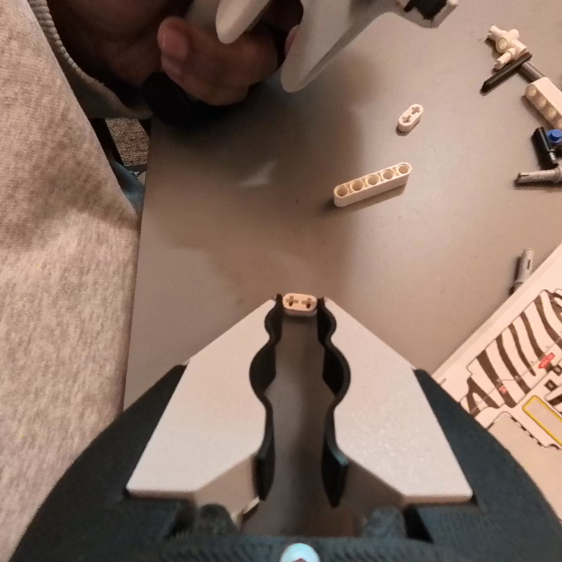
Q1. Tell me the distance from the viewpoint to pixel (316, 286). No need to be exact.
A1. 16 centimetres from the camera.

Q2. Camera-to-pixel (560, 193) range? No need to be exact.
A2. The camera is 16 centimetres from pixel (560, 193).

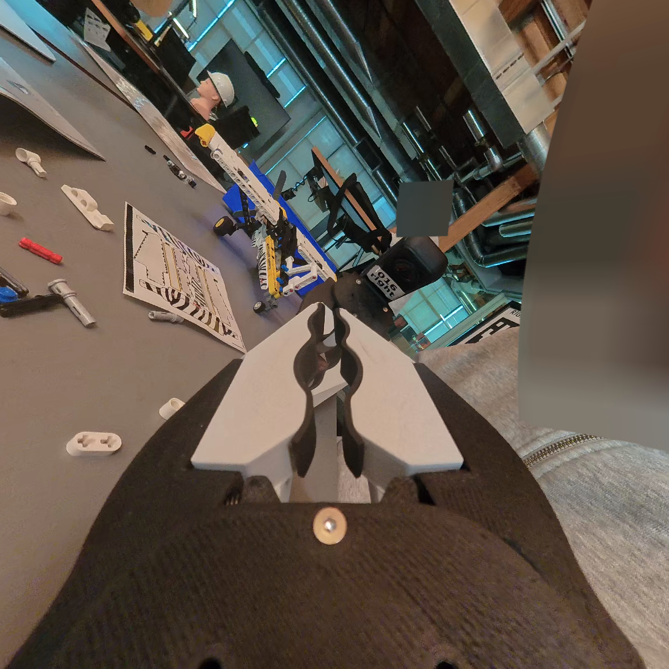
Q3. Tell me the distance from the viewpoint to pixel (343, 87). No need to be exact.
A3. 475 centimetres from the camera.

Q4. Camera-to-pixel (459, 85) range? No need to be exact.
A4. The camera is 310 centimetres from pixel (459, 85).

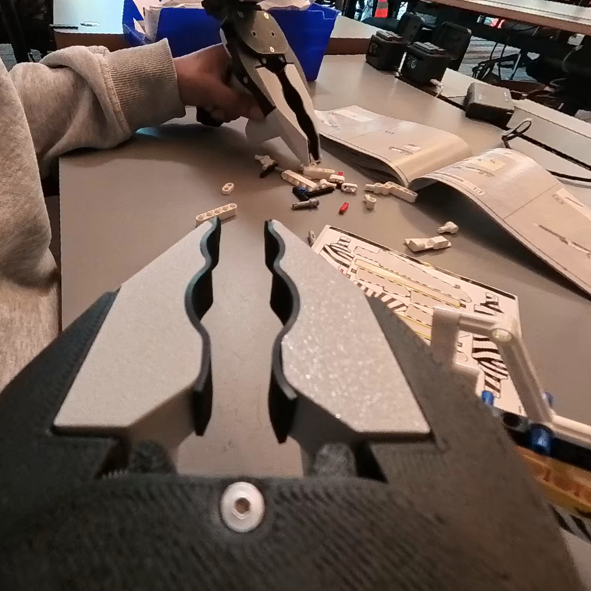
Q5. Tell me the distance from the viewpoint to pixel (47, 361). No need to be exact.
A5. 7 centimetres from the camera.

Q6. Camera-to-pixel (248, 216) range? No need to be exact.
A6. The camera is 30 centimetres from pixel (248, 216).

